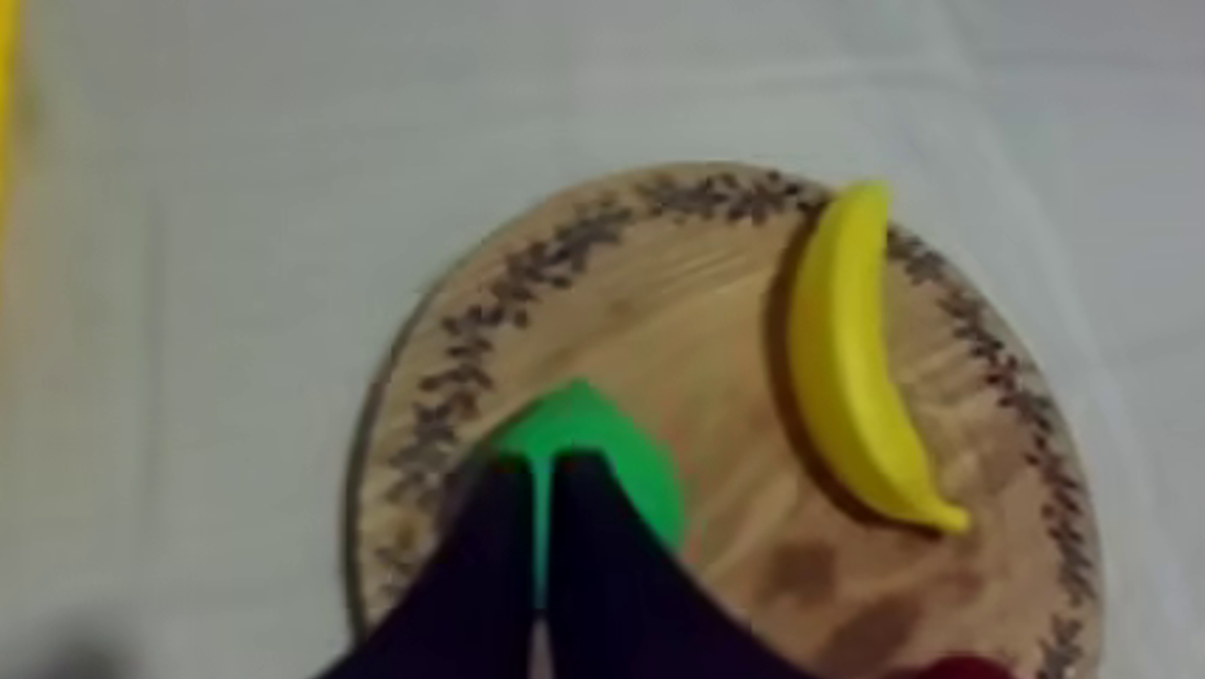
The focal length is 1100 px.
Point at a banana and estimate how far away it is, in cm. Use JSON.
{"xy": [846, 390], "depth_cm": 41.2}
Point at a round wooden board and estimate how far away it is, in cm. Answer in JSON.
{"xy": [620, 291], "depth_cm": 44.0}
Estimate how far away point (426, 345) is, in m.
0.404
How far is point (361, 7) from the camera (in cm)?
48.4
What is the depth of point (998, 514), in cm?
43.9
